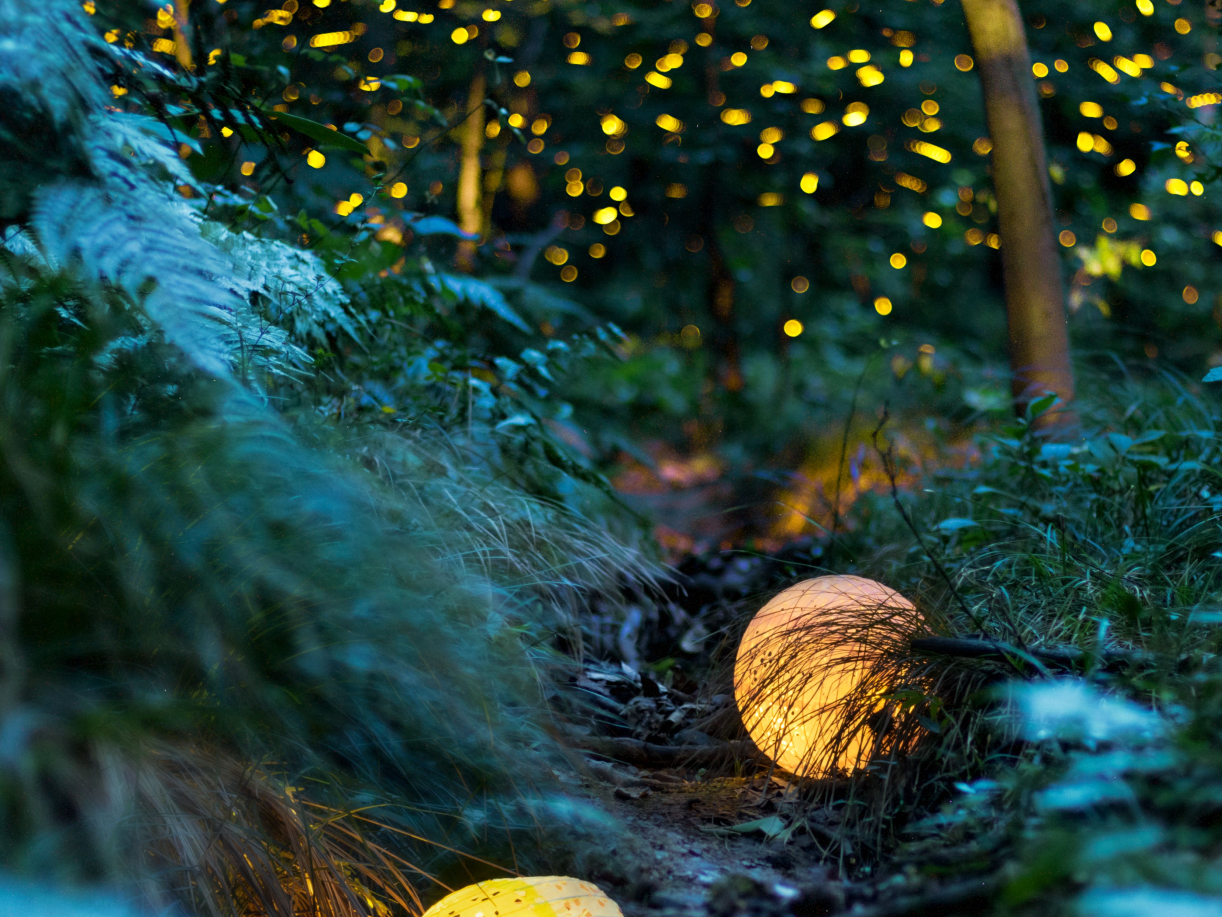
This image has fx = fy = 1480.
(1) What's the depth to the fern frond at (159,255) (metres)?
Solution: It's about 1.82 meters away.
